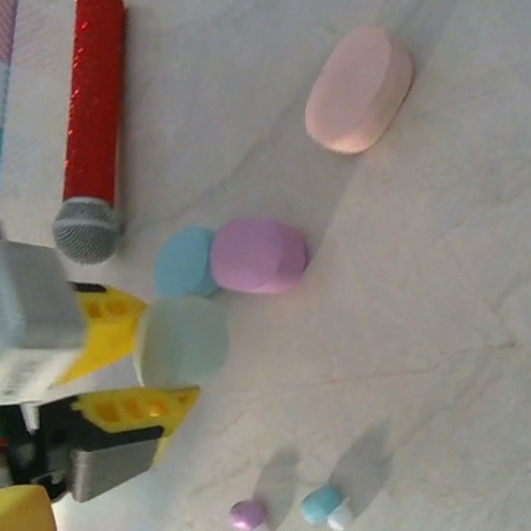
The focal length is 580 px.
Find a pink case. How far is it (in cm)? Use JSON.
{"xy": [358, 88], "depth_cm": 26.9}
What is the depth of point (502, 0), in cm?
24.9
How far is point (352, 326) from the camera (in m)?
0.290
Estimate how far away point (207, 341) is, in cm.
25.6
